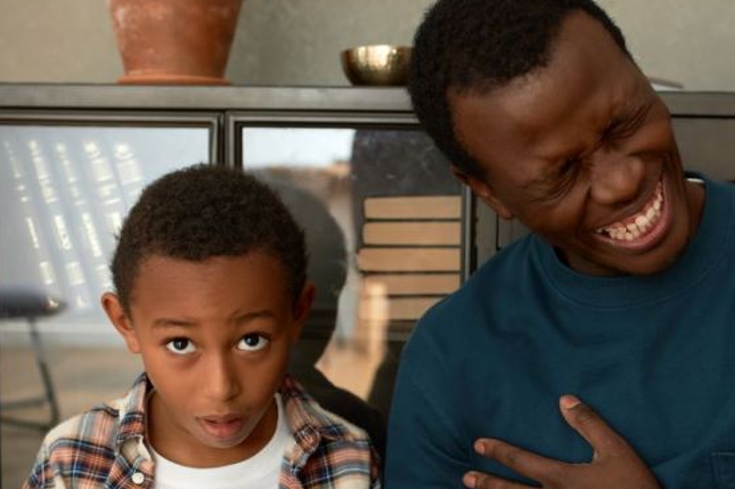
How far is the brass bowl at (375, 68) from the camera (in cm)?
194.8
